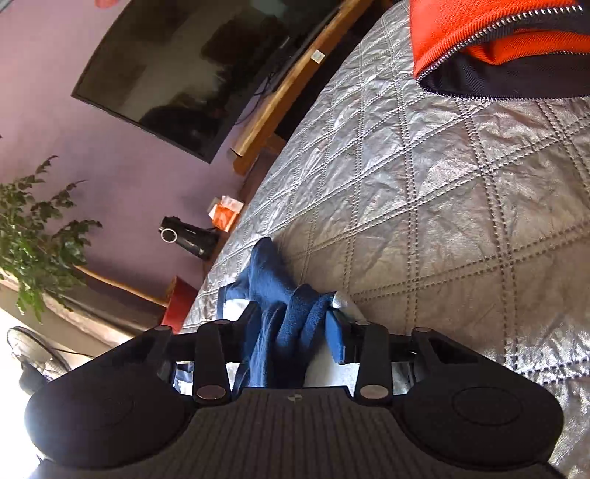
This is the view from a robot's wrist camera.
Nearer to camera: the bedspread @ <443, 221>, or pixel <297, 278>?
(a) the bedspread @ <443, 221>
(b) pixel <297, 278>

(a)

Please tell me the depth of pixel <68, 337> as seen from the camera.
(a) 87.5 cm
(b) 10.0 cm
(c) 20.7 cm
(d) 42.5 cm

(a)

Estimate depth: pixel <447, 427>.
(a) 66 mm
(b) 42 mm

(b)

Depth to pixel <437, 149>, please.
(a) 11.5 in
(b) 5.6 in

(b)

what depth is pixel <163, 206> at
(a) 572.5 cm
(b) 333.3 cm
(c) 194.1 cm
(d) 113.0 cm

(d)

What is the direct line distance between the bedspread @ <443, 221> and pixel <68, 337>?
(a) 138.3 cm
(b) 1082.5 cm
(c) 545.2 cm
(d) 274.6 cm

(a)

